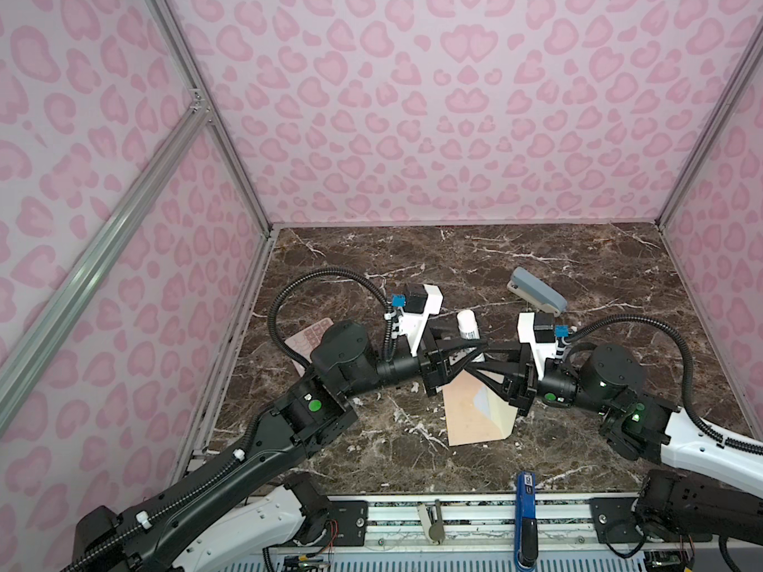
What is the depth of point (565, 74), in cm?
94.0
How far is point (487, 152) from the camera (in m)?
1.09
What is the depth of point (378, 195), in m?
1.19
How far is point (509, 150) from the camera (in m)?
1.08
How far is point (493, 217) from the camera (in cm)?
126.4
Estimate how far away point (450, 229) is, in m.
1.22
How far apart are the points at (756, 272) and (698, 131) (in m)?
0.38
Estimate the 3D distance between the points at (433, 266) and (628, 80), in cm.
64.6
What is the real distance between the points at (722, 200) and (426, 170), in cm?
74.5
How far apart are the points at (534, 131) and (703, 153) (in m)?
0.43
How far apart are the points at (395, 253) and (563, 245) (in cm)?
47.5
